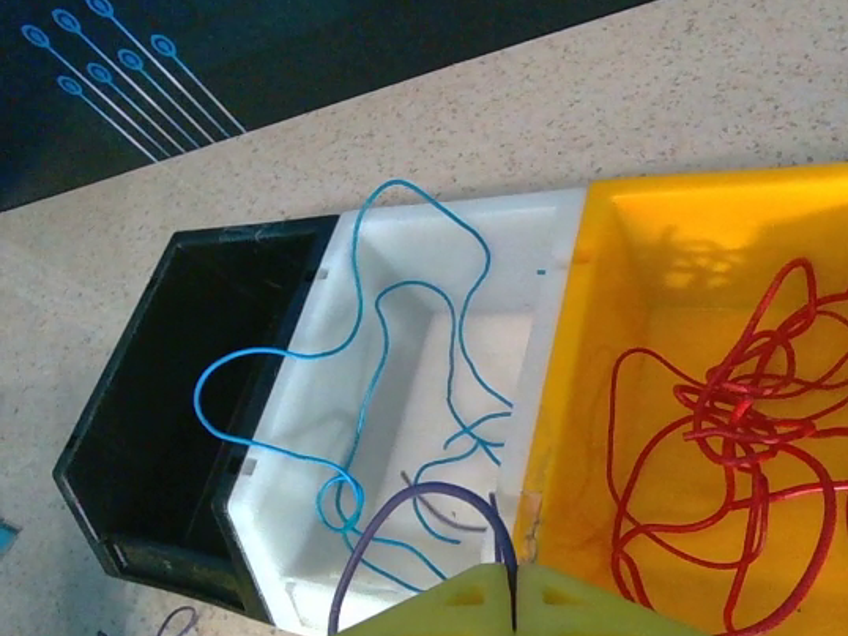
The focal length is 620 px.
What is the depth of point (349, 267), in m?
0.277
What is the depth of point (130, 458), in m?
0.313
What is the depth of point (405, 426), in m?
0.314
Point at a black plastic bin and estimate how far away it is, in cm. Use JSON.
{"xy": [145, 480], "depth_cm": 32.0}
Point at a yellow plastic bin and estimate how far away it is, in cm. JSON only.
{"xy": [678, 253], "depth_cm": 24.1}
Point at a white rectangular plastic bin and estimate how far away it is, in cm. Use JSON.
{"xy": [295, 559], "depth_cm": 25.4}
